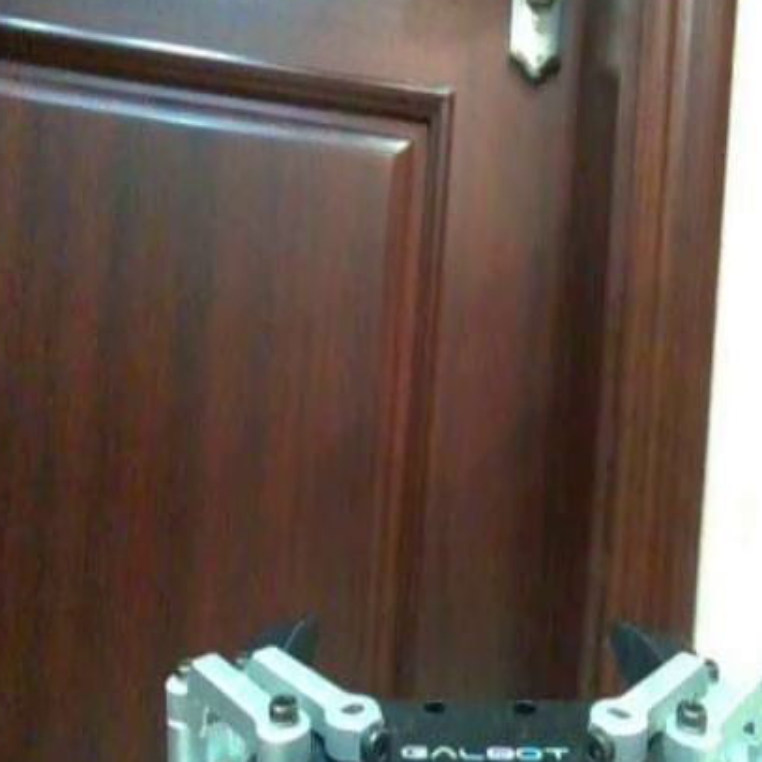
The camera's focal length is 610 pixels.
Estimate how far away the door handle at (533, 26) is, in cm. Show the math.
True span ≈ 4.3 cm
Edges: (512, 26), (561, 28)
Span in pixels = √((561 - 512)² + (28 - 26)²) = 49 px
Distance from the camera = focal length · true span / span in pixels = 610 · 4.3 / 49 = 53.5 cm
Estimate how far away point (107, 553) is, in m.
0.509
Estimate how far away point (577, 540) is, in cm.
47.2
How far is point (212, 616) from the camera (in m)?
0.519
